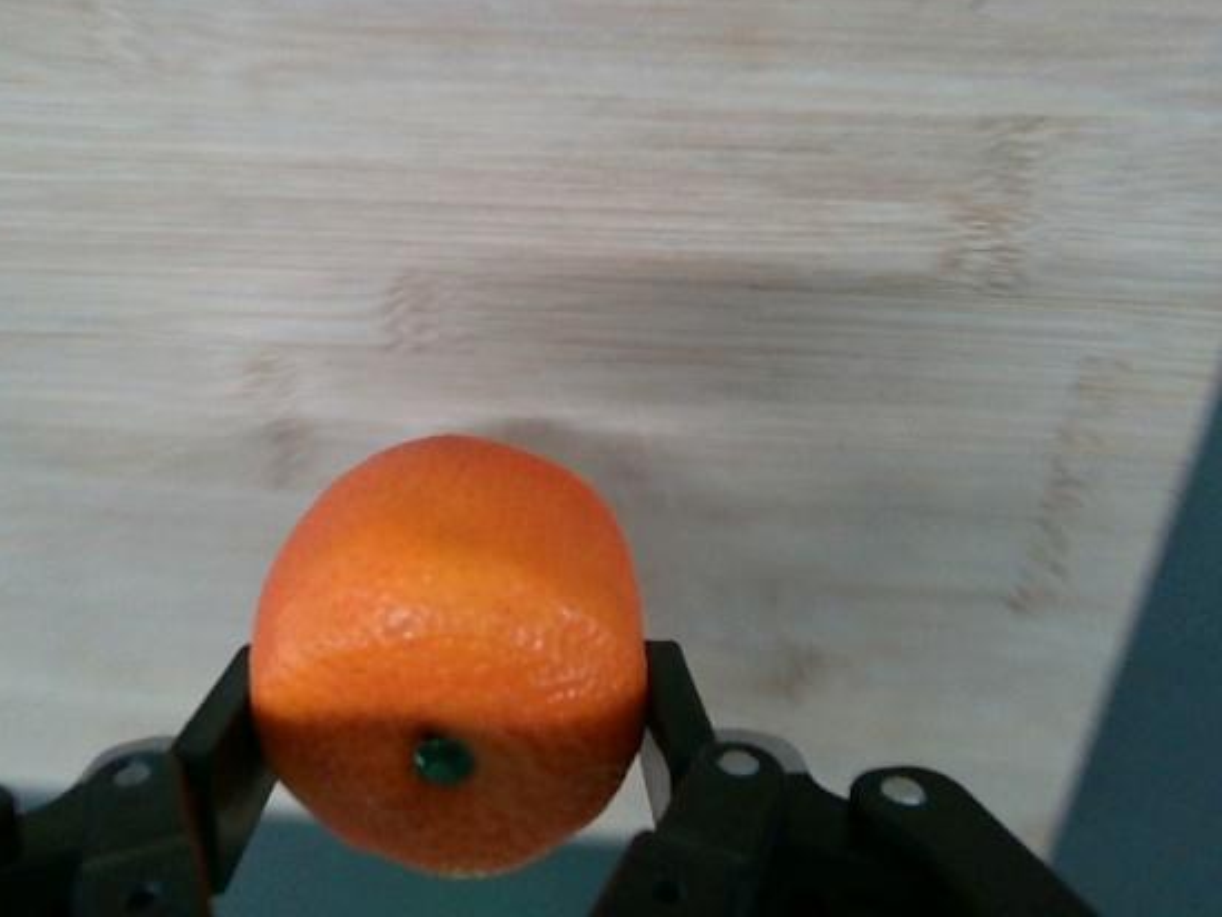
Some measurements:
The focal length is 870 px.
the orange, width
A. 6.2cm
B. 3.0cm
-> A.
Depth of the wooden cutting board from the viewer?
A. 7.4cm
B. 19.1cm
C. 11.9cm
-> B.
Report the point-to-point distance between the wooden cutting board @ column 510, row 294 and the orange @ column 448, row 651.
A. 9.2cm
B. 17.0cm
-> A.
